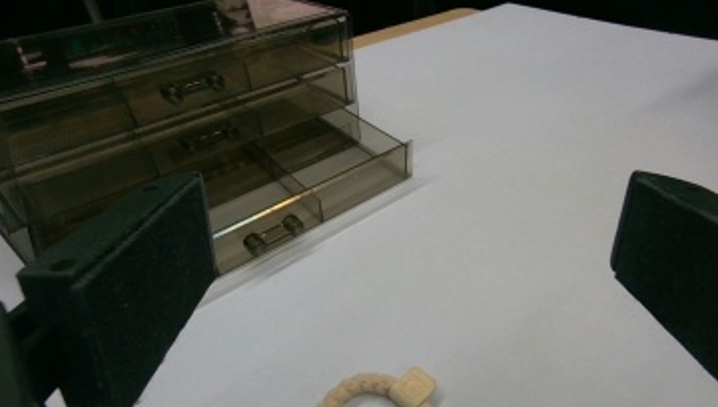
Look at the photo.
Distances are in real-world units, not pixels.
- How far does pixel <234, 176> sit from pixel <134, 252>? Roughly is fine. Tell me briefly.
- That's roughly 0.26 m.
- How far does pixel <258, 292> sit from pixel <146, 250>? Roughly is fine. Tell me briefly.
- That's roughly 0.18 m.
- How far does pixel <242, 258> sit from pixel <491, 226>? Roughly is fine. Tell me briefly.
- That's roughly 0.15 m.
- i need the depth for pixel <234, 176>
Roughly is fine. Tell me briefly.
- Close to 0.33 m.
